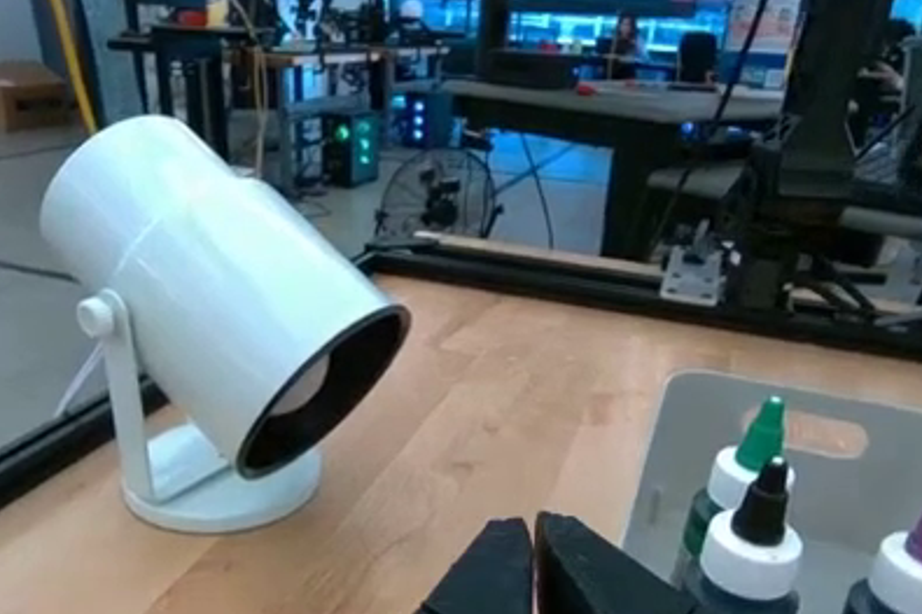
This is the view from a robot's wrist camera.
(1) Depth comparison between the black-tipped bottle located at (752, 545) and the grey tray: which is farther?
Solution: grey tray
(2) Determine the length of the large white cylinder located at (269, 335). Use inches. Round it. Digits only.
Solution: 7
(3) How wide does the hand have to open to take the large white cylinder located at (269, 335) in inches? Round it. Digits only.
Solution: 4
(4) From this vantage point, how far off is the large white cylinder located at (269, 335) in inches? Round it. Digits only.
Solution: 12
